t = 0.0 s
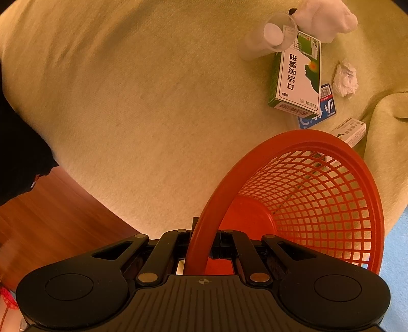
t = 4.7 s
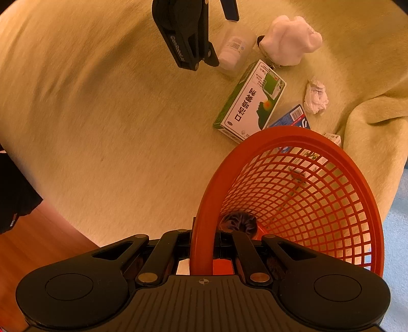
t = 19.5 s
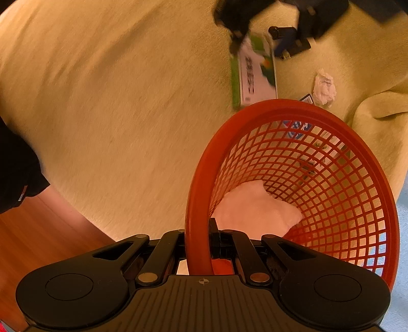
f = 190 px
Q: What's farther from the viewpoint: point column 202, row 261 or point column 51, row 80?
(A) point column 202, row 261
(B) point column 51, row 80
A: B
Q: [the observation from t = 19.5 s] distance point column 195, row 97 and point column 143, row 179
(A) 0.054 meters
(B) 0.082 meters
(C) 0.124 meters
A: C
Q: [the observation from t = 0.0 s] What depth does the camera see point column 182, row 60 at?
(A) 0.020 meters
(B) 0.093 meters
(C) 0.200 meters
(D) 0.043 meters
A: C
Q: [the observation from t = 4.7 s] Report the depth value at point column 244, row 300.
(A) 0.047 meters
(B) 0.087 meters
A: A
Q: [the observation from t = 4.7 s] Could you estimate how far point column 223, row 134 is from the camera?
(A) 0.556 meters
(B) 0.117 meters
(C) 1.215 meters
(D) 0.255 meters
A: D
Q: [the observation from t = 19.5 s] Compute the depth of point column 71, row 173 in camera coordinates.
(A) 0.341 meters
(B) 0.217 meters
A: B
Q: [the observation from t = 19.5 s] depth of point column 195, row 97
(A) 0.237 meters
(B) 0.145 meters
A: A
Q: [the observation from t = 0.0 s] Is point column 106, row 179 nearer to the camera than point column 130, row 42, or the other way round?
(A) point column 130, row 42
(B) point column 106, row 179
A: A
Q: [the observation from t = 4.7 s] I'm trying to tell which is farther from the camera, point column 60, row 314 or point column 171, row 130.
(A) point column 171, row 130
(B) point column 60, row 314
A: A
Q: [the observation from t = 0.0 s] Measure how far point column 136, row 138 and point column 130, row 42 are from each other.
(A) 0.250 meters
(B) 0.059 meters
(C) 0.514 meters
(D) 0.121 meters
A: D
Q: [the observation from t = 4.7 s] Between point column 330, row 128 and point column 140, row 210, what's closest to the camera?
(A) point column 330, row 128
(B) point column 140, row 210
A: B
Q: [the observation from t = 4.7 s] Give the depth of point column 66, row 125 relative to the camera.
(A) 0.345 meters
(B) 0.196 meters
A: B
